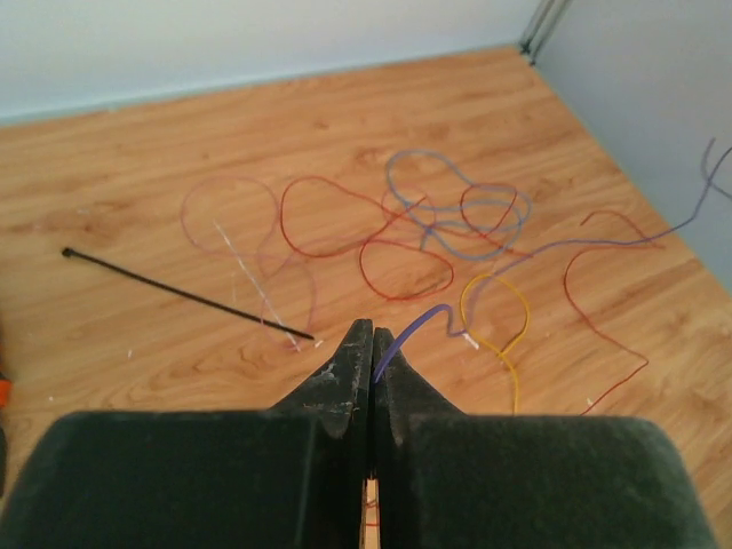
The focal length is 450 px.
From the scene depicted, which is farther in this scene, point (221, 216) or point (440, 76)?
point (440, 76)

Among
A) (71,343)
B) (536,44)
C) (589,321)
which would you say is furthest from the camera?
(536,44)

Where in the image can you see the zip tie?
(189, 295)

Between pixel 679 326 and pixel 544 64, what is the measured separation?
0.51m

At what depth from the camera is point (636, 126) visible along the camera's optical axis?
0.69m

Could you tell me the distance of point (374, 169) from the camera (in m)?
0.55

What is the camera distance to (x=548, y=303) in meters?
0.51

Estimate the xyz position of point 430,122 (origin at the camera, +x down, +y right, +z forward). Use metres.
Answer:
(-0.214, 0.079, 0.612)

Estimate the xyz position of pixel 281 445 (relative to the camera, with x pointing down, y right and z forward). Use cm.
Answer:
(1.2, -0.7, 3.2)

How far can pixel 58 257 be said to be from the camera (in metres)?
0.41

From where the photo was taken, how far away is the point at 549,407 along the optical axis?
44.7 cm

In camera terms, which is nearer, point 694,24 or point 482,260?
point 482,260

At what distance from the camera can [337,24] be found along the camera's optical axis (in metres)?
0.58

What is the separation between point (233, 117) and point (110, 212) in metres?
0.19

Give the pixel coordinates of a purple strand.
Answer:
(412, 326)

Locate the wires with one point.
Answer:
[426, 235]

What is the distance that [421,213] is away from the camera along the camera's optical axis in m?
0.53

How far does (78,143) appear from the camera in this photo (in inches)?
18.70

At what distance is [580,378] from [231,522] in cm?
50.6

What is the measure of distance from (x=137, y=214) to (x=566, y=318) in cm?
47.5
